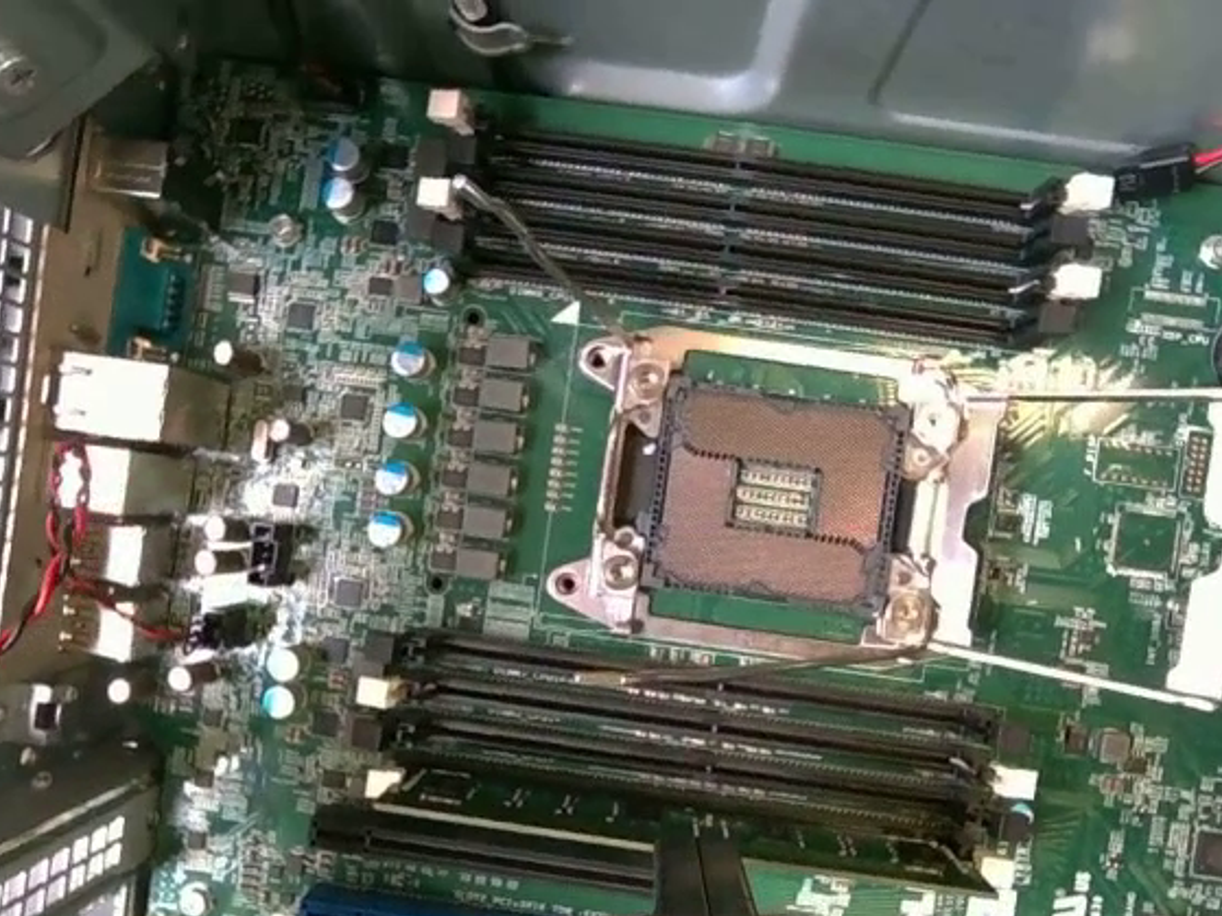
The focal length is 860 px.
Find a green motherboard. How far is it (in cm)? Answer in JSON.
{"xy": [1164, 809], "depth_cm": 21.1}
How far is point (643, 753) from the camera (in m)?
0.211
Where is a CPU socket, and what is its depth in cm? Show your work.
Position in the image: (742, 490)
Edges: (605, 476), (963, 523)
Span in pixels = √((963 - 605)² + (523 - 476)²) = 361 px
True span ≈ 8.6 cm
Depth = focal length × true span / span in pixels = 860 × 8.6 / 361 = 20.5 cm
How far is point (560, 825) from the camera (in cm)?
18.7
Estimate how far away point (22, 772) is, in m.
0.193
